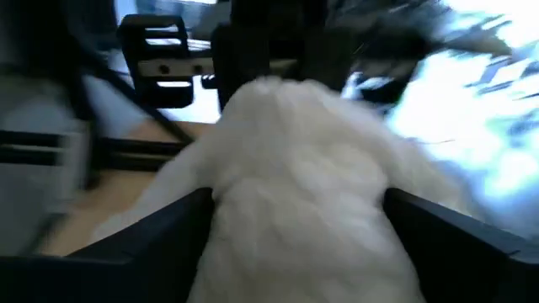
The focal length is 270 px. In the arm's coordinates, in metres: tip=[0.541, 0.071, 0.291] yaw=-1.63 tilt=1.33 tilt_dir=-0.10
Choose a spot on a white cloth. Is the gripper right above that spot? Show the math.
White cloth: at (303, 185)
Where the gripper would land: (297, 198)
Gap right in the image ≈ -0.004 m
Gap up in the image ≈ -0.013 m, after correcting for the viewing angle (in raw pixels, the point is above the landing spot)
Image right, in the arm's axes = (cos(yaw), sin(yaw)) = (cos(-1.63), sin(-1.63)) = (-0.059, -0.998)
Image up, in the arm's axes = (-sin(yaw), cos(yaw)) = (0.998, -0.059)
Move = gap right × image right + gap up × image up = -0.004 × (-0.059, -0.998) + (-0.013) × (0.998, -0.059) = (-0.013, 0.005) m
Target = tip + move = (0.541, 0.071) + (-0.013, 0.005) = (0.528, 0.076) m
Distance to move = √((-0.013)² + 0.005²) = 0.014 m
Lined up (within 0.02 m)? 0.014 < 0.02, so yes
